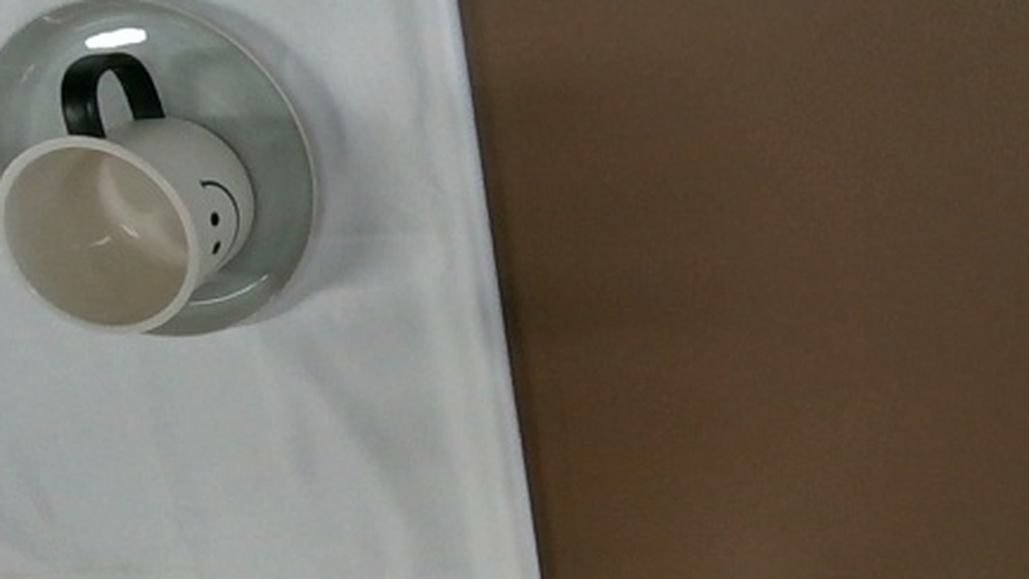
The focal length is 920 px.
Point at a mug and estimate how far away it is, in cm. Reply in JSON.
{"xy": [119, 226], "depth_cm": 51.4}
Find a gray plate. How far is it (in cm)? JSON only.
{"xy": [214, 84], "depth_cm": 47.9}
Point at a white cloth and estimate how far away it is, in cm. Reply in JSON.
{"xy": [91, 506], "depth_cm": 58.6}
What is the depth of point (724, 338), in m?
0.526
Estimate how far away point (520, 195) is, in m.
0.501
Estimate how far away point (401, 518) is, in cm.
57.9
